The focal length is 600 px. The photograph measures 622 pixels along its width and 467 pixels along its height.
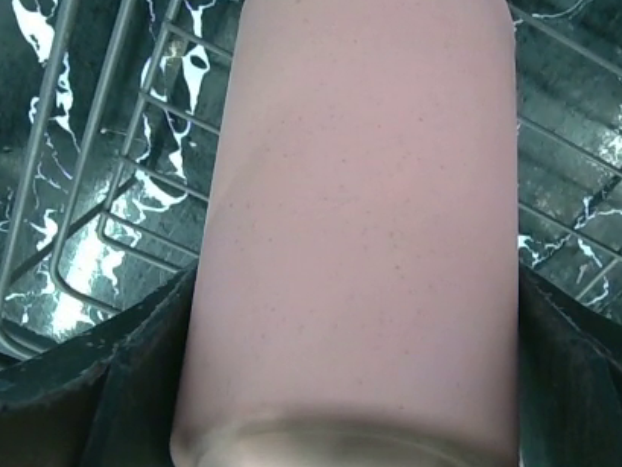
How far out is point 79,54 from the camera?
243 millimetres

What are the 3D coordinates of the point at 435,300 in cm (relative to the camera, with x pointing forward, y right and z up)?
(10.0, 2.1, -1.1)

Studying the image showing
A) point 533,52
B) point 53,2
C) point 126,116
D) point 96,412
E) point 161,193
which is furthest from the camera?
point 161,193

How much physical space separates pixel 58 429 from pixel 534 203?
0.711 feet

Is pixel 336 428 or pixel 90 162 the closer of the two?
pixel 336 428

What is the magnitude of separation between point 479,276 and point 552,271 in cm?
17.6

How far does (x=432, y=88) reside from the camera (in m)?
0.115

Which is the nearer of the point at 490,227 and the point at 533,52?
the point at 490,227

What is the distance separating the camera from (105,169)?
276 millimetres

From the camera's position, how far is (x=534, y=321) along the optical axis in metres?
0.106

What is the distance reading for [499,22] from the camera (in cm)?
13.6

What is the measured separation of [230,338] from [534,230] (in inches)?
7.35

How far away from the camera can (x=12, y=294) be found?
337 mm

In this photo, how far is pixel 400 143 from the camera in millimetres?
109

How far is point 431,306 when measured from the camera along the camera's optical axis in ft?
0.326

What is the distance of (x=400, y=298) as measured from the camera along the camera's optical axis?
0.324 feet

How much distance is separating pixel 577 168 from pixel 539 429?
15.5 cm

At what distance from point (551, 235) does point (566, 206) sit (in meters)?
0.016

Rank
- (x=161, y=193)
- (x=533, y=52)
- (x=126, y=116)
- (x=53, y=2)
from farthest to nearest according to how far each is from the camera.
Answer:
1. (x=161, y=193)
2. (x=126, y=116)
3. (x=53, y=2)
4. (x=533, y=52)

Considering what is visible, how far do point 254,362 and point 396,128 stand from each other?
0.049 m

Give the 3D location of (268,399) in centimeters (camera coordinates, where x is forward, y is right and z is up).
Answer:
(9.5, -0.6, -2.6)

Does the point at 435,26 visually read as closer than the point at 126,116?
Yes

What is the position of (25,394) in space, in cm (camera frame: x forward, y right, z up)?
(7.0, -3.1, -1.8)
